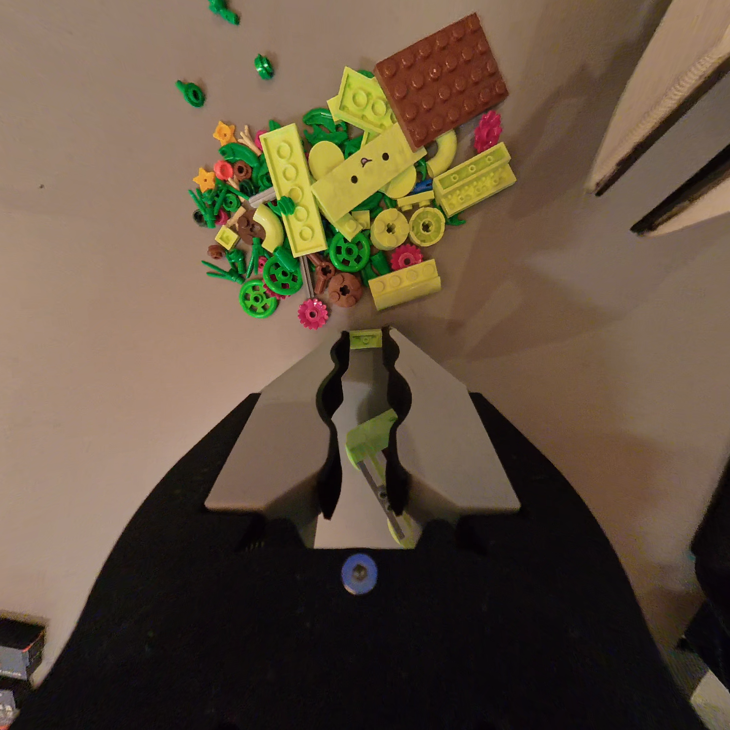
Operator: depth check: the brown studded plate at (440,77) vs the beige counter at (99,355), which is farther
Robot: the beige counter
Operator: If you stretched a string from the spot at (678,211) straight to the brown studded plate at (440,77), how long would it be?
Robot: approximately 105 mm
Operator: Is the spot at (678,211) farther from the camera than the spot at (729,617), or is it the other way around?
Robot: the spot at (729,617)
